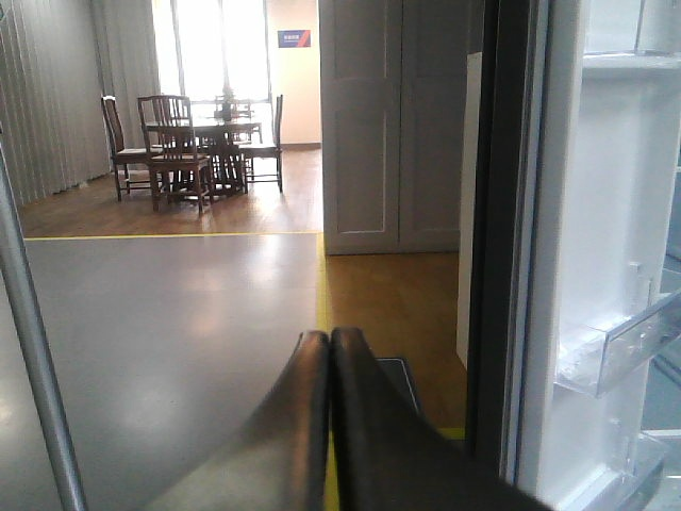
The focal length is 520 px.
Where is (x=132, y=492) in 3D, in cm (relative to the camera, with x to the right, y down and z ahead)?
(-52.5, 69.8, 143.5)

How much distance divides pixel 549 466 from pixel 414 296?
1.968 m

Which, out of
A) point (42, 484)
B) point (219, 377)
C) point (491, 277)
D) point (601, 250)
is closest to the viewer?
point (491, 277)

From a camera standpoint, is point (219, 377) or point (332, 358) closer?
point (332, 358)

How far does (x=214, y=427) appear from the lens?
1.697 m

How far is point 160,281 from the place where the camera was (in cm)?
303.2

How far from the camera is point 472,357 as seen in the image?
67.5cm

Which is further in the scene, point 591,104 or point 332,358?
point 591,104

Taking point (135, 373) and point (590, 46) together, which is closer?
point (590, 46)

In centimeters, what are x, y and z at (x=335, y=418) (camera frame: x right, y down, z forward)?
(0.2, 3.5, 9.9)

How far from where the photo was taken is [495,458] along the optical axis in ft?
2.187

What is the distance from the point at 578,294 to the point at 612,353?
4.22 inches

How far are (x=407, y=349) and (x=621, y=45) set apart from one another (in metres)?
1.697

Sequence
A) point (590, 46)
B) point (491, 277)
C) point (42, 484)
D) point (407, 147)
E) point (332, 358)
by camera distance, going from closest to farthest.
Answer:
point (332, 358), point (590, 46), point (491, 277), point (42, 484), point (407, 147)

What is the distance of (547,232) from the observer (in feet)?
1.916

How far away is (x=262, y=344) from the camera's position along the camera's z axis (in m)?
2.233

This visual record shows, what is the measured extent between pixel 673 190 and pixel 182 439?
58.15 inches

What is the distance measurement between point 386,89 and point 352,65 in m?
0.248

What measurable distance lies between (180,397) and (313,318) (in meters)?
0.768

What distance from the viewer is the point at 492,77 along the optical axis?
59.1 cm

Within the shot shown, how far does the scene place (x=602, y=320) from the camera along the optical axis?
738mm

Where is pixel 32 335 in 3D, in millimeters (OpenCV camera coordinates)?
(-288, 100, 520)

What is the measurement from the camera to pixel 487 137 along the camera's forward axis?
0.608 metres
